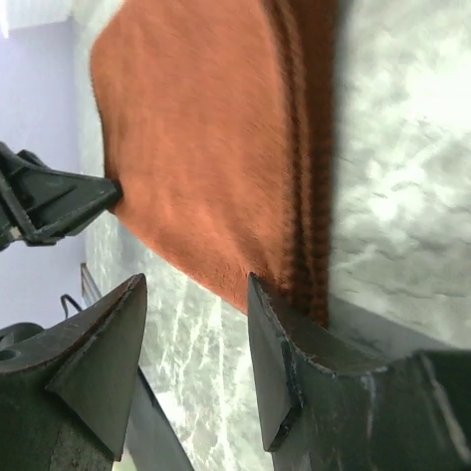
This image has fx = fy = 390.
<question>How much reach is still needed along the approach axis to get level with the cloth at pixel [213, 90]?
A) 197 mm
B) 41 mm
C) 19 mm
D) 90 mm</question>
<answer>D)</answer>
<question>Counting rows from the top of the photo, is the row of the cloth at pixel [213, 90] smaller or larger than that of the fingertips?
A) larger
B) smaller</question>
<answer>B)</answer>
